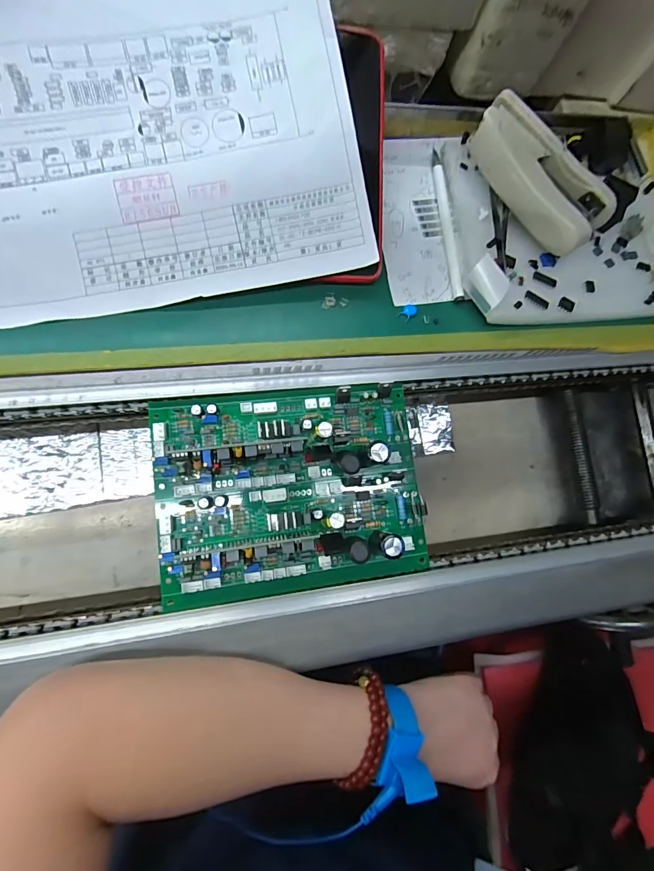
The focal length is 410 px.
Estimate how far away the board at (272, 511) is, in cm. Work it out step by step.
Edges: (154, 508), (419, 488)
True size across the line of sight ~ 17.3 cm
Size in pixels = sqrt((419 - 154)**2 + (508 - 488)**2) = 266 px
Depth = focal length * true size / size in pixels = 410 * 17.3 / 266 = 26.7 cm
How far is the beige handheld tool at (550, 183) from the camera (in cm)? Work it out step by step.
Edges: (483, 114), (598, 229)
True size across the line of sight ~ 12.0 cm
Size in pixels = sqrt((598 - 483)**2 + (229 - 114)**2) = 163 px
Depth = focal length * true size / size in pixels = 410 * 12.0 / 163 = 30.2 cm
